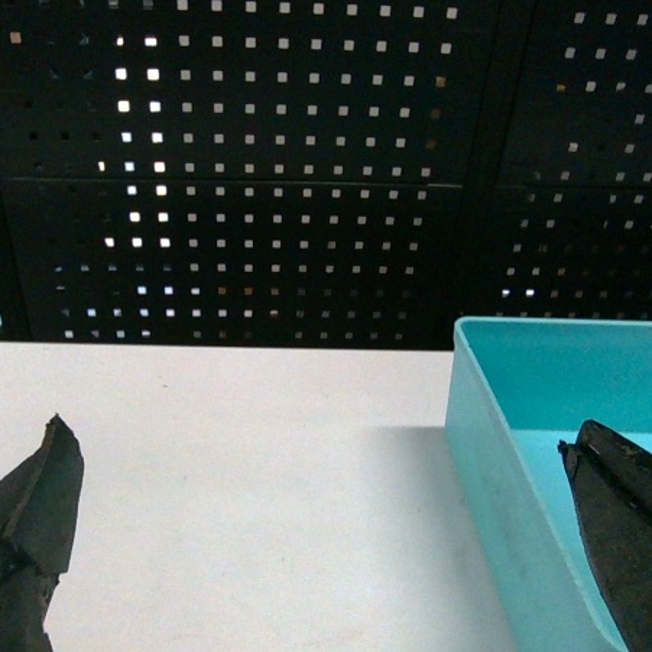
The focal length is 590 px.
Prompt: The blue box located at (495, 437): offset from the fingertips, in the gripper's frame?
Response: It's 12.1 cm to the right, 16.5 cm down and 18.5 cm forward in the gripper's frame.

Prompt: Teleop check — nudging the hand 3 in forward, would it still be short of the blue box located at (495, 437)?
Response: yes

